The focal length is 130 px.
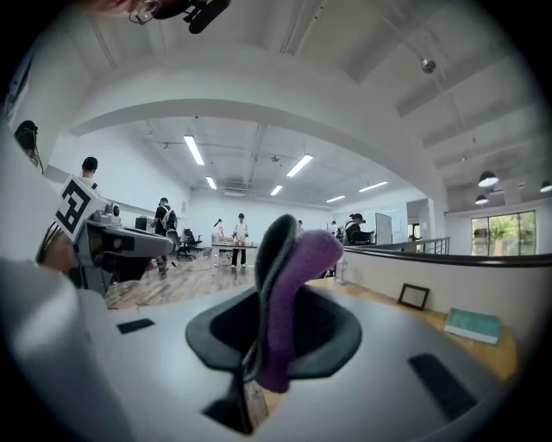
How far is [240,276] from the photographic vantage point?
2.94m

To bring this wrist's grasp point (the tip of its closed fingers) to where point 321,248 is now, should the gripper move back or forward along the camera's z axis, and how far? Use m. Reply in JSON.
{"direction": "back", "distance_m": 0.027}

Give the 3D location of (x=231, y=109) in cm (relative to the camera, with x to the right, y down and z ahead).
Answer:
(-38.9, -96.2, 91.3)

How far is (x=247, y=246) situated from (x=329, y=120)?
289.3cm

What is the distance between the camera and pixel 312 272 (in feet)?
0.26

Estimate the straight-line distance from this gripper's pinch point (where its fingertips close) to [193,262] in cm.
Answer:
446.3

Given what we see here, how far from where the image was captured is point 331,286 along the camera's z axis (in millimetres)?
833

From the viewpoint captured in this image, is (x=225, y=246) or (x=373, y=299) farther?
(x=225, y=246)

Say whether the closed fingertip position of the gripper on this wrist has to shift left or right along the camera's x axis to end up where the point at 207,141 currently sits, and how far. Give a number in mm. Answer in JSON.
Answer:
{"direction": "left", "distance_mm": 1710}

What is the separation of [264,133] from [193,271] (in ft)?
12.58

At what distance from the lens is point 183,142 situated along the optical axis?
249.6 centimetres

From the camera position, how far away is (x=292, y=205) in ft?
18.98

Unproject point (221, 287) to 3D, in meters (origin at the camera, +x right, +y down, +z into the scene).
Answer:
(-1.058, 1.340, 2.245)

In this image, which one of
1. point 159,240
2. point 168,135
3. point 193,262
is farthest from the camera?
point 193,262

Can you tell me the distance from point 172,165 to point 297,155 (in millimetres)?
4160

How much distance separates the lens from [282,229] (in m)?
0.09

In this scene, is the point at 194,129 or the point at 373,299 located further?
the point at 194,129

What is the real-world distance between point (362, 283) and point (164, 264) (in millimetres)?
3769

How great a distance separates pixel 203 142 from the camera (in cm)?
276.3

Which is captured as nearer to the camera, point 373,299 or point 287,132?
point 373,299

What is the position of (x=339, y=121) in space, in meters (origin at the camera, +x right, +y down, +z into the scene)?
(0.691, -1.052, 1.131)

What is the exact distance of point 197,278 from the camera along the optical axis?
2447 millimetres

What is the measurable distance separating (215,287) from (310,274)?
2771mm

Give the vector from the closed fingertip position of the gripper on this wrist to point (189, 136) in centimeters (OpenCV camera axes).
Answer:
(-166.0, -162.6, 188.4)

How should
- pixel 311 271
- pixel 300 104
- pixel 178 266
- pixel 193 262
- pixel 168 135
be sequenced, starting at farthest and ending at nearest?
pixel 193 262, pixel 178 266, pixel 168 135, pixel 300 104, pixel 311 271

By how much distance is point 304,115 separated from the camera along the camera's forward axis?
100.8cm

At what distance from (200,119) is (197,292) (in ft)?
11.00
